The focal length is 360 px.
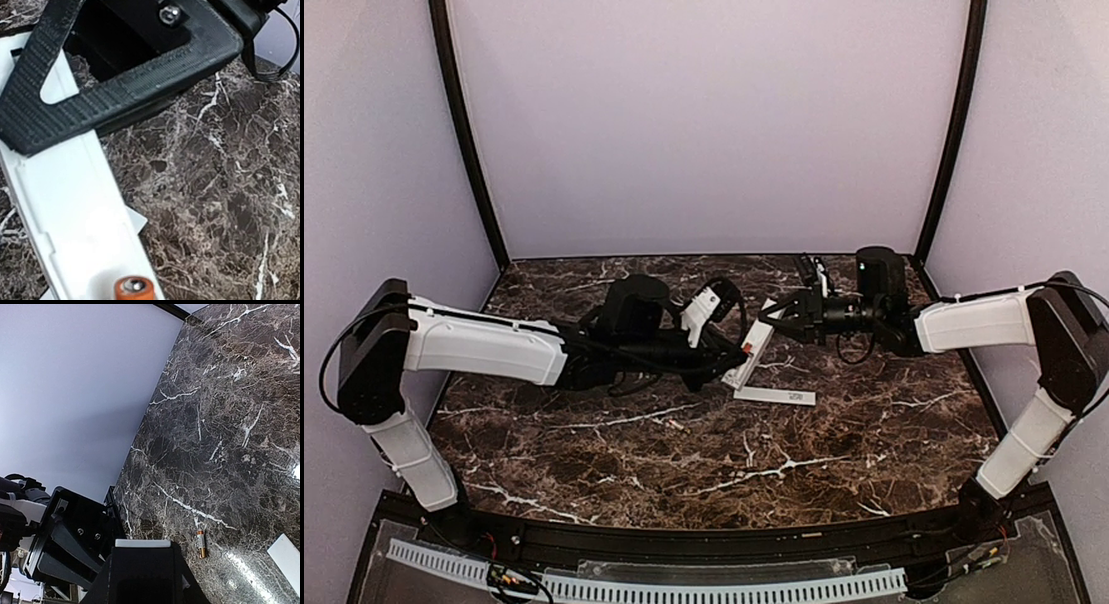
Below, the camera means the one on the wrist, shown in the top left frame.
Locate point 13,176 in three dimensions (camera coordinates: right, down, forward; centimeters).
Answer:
(-3.8, 0.7, 9.5)

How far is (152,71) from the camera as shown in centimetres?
10.5

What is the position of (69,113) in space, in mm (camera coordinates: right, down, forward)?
(-22, -10, 97)

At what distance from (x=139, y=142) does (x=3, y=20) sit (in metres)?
0.29

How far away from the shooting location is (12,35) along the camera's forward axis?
103mm

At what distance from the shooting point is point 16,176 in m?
0.10

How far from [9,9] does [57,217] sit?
0.50 m

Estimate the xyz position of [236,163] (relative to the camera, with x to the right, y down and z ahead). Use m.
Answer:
(0.092, 0.014, 0.375)

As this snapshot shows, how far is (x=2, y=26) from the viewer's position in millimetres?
461

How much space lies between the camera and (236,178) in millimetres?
362

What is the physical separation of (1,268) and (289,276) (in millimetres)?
245

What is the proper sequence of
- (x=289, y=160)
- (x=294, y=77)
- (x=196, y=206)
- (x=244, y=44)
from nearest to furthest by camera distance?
(x=244, y=44), (x=196, y=206), (x=289, y=160), (x=294, y=77)

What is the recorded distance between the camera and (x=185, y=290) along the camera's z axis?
0.894 ft

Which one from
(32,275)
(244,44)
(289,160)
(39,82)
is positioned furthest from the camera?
(289,160)

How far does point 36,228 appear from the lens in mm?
94

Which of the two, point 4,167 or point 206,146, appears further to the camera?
point 206,146

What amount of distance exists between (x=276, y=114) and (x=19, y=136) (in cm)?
41.1

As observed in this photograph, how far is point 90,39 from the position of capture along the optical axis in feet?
0.45

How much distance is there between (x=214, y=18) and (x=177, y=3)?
0.042 ft

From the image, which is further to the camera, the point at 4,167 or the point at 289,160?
the point at 289,160

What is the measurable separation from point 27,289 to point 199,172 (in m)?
0.20

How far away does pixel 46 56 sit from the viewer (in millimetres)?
98
